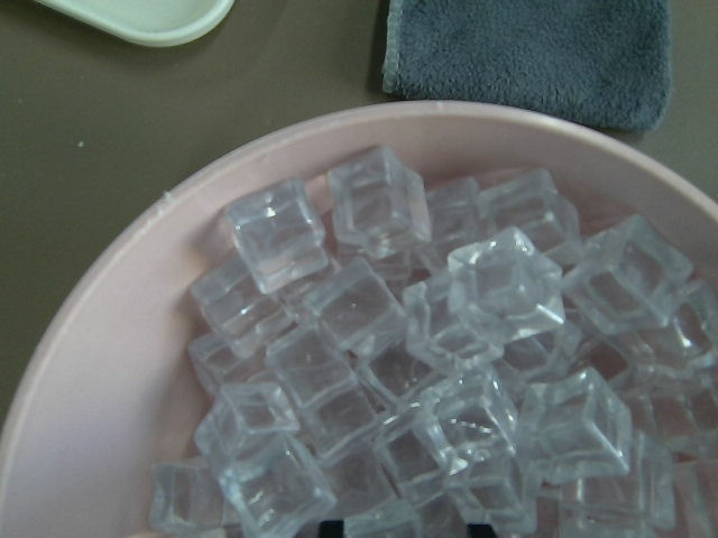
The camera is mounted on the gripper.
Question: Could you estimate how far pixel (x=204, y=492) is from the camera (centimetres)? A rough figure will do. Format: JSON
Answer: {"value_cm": 16}

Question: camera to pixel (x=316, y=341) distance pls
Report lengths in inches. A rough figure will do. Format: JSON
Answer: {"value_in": 6}

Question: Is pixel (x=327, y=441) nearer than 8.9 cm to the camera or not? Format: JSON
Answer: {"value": false}

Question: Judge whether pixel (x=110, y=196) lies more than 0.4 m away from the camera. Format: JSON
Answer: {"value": false}

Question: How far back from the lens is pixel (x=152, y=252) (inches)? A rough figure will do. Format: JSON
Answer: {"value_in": 5}

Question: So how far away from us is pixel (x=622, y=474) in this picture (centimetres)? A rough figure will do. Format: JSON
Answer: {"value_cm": 14}

